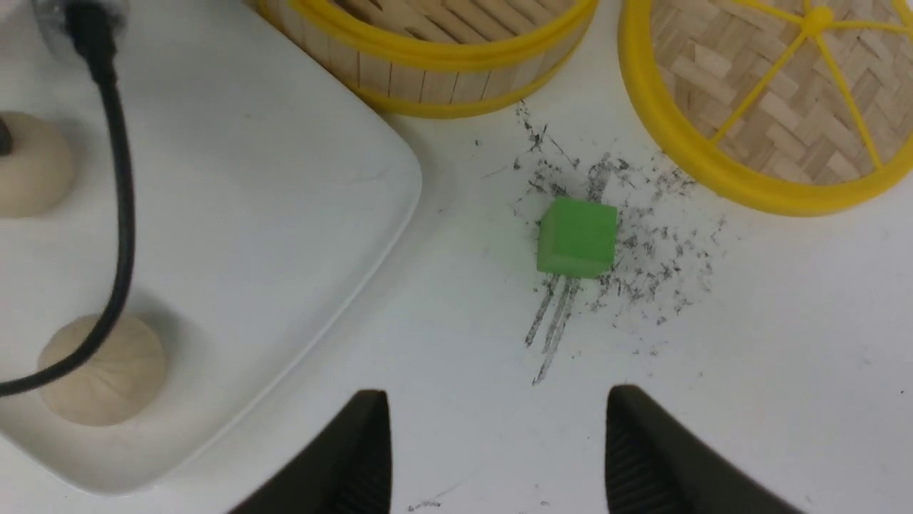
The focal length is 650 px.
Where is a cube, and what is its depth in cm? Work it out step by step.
Pixel: (578, 222)
Edges: (540, 233), (615, 242)
Span in pixels = sqrt((615 - 540)**2 + (242 - 233)**2) = 76 px
Physical span ~ 4.3 cm
Depth = focal length * physical span / span in pixels = 650 * 4.3 / 76 = 36.8 cm
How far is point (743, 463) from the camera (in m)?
0.37
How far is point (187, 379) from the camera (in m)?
0.33
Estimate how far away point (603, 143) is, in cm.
41.2
